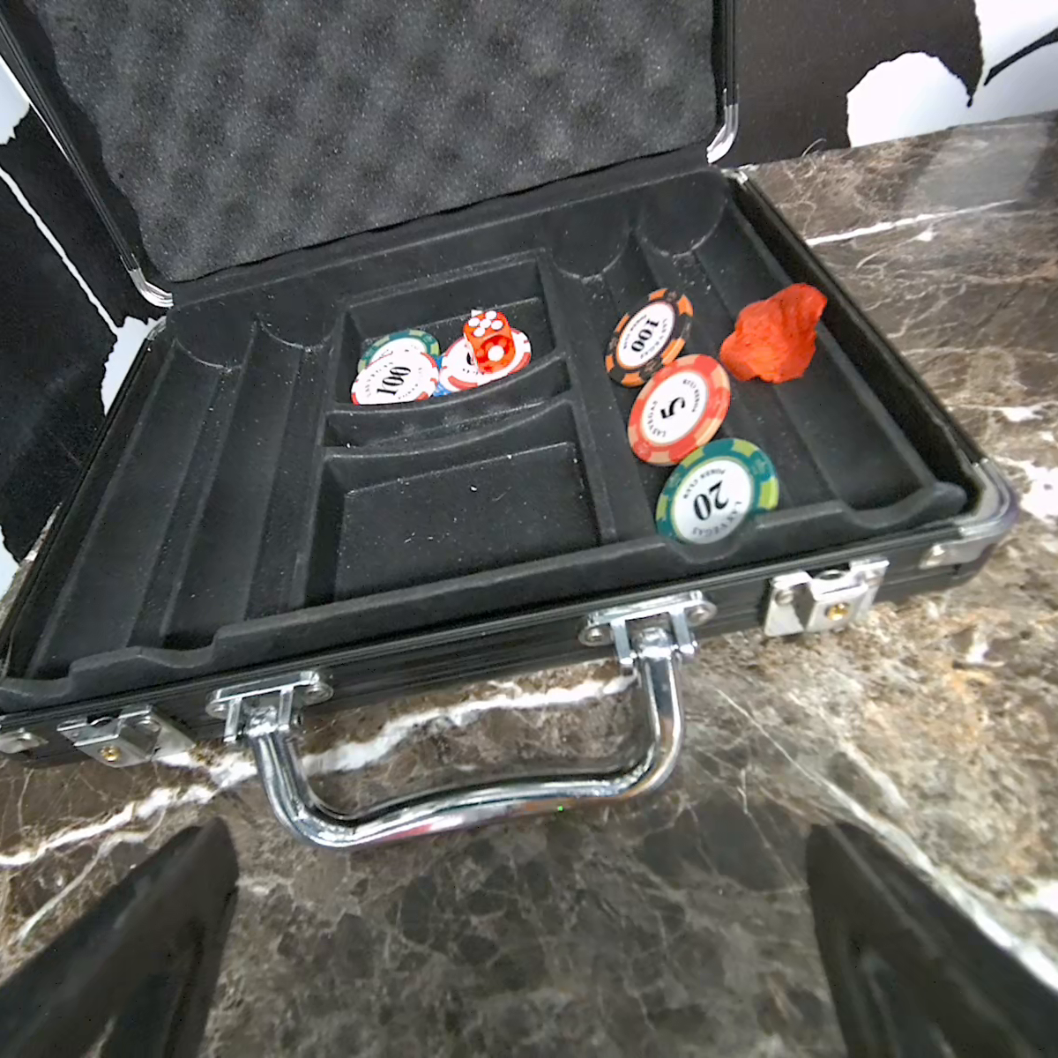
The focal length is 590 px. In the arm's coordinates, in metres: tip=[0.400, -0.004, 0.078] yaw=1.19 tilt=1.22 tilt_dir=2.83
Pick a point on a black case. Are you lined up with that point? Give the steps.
Black case: pixel (298, 553)
Going straight down, the gripper lands at: (567, 927)
Gap right in the picture ≈ -0.083 m
Gap up in the picture ≈ 0.100 m
Picture right, in the arm's axes = (cos(yaw), sin(yaw)) = (cos(1.19), sin(1.19)) = (0.372, 0.928)
Picture up, in the arm's axes = (-sin(yaw), cos(yaw)) = (-0.928, 0.372)
Move = gap right * picture right + gap up * picture up = -0.083 * (0.372, 0.928) + 0.100 * (-0.928, 0.372) = (-0.124, -0.040) m
Target = tip + move = (0.400, -0.004) + (-0.124, -0.040) = (0.276, -0.044) m
Distance to move = sqrt((-0.124)^2 + (-0.040)^2) = 0.130 m
Lined up (within 0.02 m)? 0.130 >= 0.02, so no
